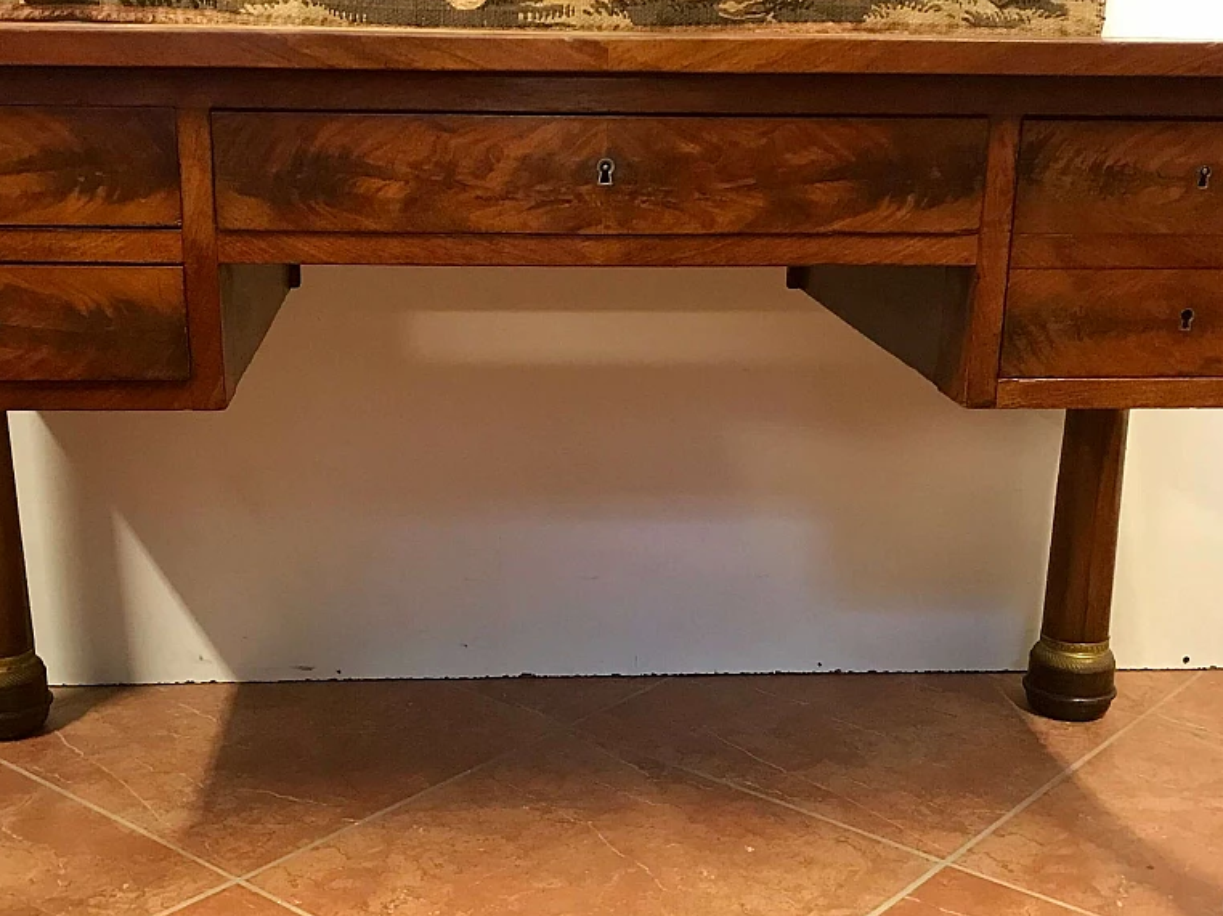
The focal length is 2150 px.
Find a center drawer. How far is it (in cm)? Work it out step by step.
Location: (596, 174)
Edge pixels: (220, 174), (984, 174)
Size in the image = 984 − 220 = 764 px
Actual size ≈ 59.8 cm
Distance from the camera = focal length × actual size / size in the image = 2150 × 59.8 / 764 = 168.3 cm
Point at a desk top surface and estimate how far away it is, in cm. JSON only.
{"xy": [552, 48], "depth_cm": 162.8}
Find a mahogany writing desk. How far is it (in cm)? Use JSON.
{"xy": [556, 166], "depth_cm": 167.7}
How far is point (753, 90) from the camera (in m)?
1.671
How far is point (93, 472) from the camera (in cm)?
242.3
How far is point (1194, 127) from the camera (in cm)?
170.9
